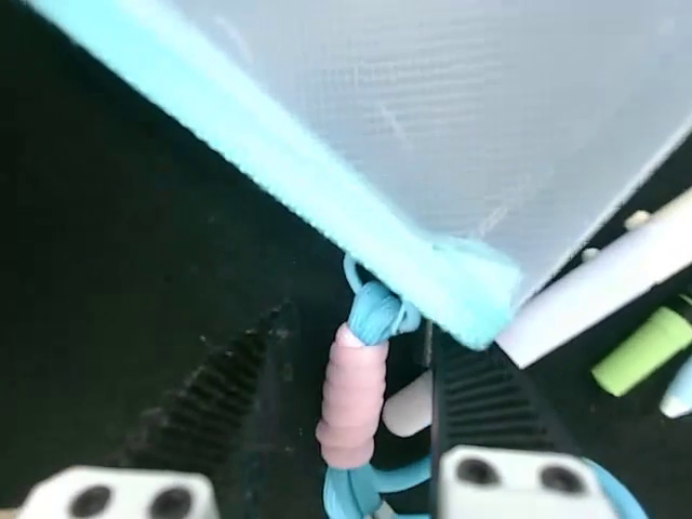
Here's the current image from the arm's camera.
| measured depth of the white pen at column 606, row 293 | 11.3 centimeters |
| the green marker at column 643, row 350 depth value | 12.7 centimeters |
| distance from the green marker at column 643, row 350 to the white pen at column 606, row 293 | 2.7 centimeters |
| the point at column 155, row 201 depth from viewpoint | 11.6 centimeters |
